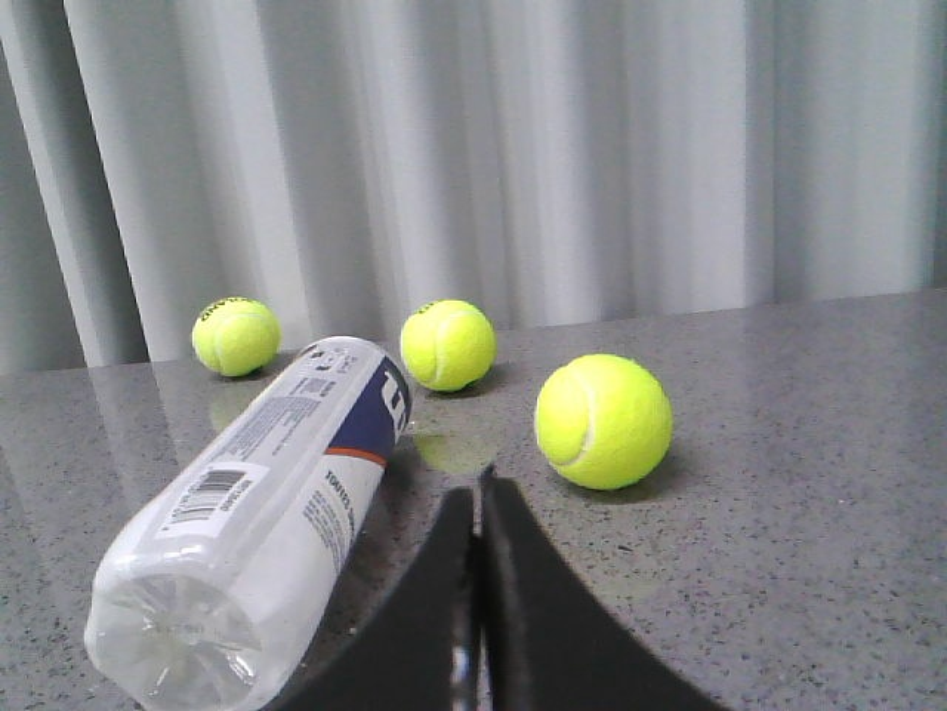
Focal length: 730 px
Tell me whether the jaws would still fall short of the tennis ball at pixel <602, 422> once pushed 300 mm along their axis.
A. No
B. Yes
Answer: A.
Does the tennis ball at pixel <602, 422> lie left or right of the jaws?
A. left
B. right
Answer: B.
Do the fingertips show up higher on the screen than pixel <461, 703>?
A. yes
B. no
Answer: A.
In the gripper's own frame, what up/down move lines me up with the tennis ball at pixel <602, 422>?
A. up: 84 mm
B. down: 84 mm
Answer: B.
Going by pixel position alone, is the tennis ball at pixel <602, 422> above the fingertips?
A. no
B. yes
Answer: B.
